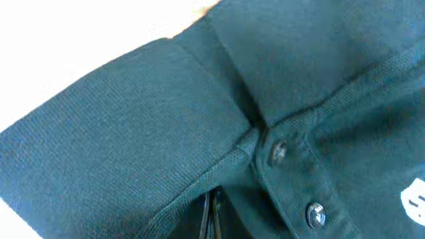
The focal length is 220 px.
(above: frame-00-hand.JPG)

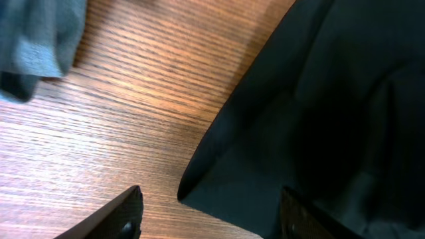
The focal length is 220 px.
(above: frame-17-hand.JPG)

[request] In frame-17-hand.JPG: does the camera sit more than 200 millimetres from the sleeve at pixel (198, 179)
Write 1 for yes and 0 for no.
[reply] 0
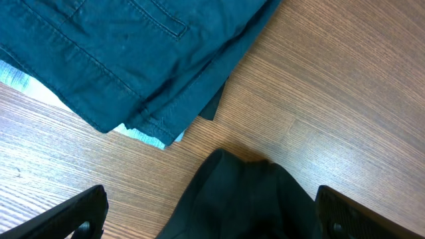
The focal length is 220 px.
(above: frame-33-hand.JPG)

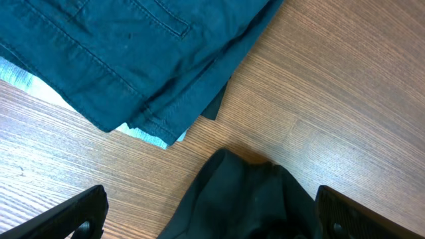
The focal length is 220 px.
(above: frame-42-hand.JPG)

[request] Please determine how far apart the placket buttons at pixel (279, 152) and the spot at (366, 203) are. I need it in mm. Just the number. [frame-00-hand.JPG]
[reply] 63
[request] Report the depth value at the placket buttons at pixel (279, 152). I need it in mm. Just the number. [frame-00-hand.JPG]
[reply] 99
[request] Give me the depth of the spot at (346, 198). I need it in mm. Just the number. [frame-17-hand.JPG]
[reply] 156
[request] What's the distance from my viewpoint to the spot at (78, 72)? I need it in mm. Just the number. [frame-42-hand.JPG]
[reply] 158
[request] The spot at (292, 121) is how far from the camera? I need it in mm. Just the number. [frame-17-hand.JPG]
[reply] 131
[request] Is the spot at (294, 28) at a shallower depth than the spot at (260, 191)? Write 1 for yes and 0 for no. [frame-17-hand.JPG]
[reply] 1
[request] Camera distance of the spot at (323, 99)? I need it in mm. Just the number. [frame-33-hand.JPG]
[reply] 281
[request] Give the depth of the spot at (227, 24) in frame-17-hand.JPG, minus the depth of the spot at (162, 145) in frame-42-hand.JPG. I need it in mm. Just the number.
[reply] -117
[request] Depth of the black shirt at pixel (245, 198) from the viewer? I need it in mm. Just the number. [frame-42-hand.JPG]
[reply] 246
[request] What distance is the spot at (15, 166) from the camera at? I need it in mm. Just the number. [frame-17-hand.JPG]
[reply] 116
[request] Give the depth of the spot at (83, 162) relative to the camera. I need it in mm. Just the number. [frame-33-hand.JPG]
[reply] 244
